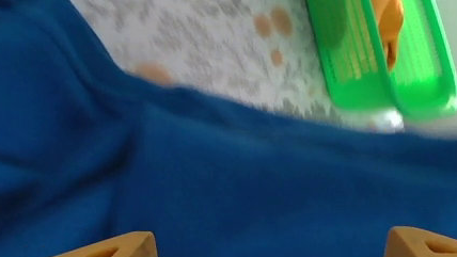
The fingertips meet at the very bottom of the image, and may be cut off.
Operator: With 9 in more along my pointing direction, would I still be short of the blue cloth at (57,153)?
Robot: No
Operator: How far forward, along the gripper's axis, is the basket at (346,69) from the tips of the jaws in inches?
Robot: 15.7
Operator: Should the end effector go left or right so it's aligned with the blue cloth?
Robot: left
Operator: distance left right from fingers to the basket in inches? Use signs: + is left.
Robot: -3.7
